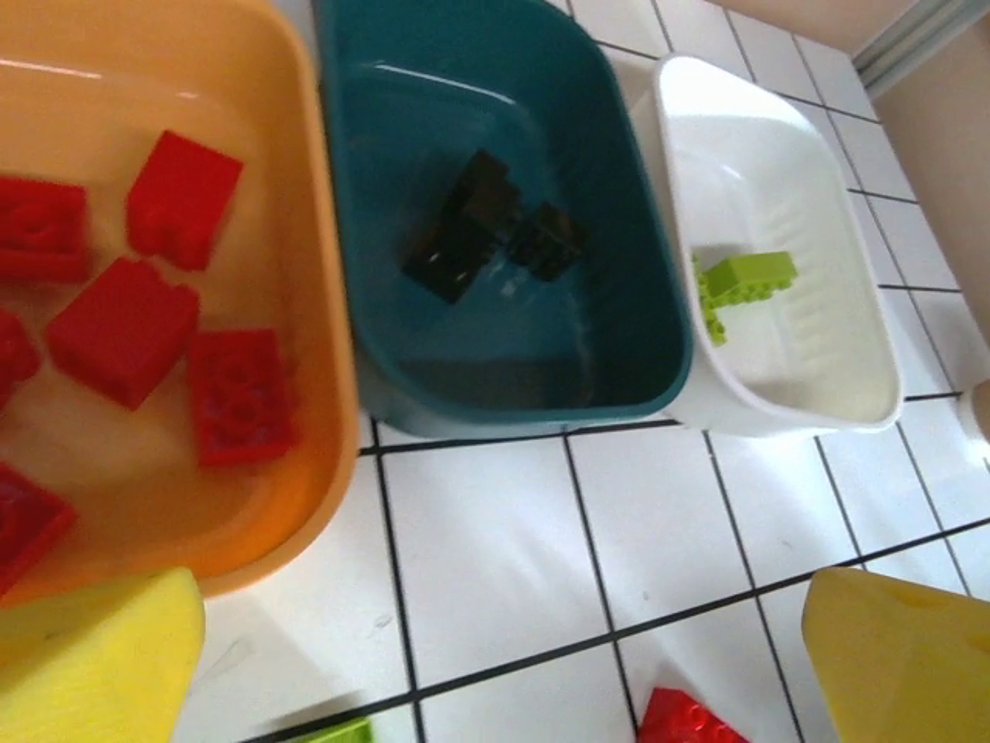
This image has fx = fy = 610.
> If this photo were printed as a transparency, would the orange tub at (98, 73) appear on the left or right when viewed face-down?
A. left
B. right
B
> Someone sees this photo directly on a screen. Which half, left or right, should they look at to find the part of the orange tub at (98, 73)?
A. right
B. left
B
